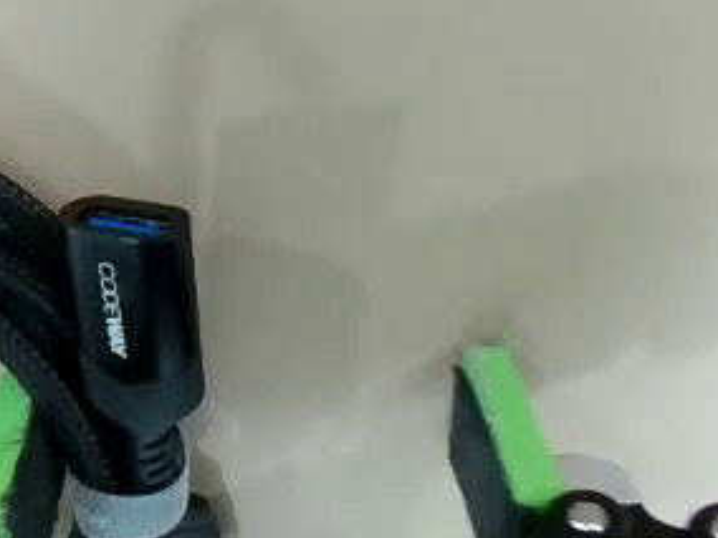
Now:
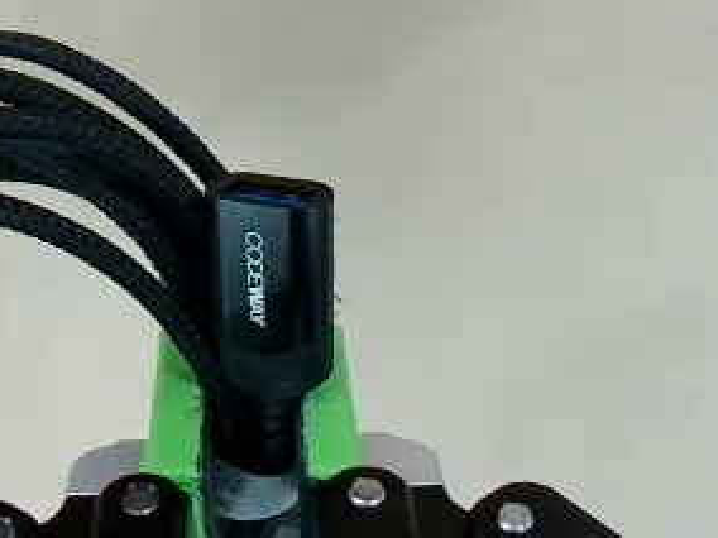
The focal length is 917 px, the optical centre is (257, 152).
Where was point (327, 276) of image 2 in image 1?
moved
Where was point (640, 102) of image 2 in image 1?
out of view
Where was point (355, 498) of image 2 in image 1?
on the gripper
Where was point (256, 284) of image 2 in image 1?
moved
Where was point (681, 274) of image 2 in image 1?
out of view
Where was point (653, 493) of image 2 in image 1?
out of view
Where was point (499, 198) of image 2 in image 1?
out of view
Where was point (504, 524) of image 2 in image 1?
on the gripper
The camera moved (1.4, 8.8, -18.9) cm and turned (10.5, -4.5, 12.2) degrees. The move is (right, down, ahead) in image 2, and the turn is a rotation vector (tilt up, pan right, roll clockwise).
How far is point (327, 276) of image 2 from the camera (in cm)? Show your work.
Match in image 1: it moved, so can't triangulate
Depth ~ 12.6 cm
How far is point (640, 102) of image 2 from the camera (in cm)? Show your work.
Match in image 1: out of view, so can't triangulate
Depth ~ 32.4 cm
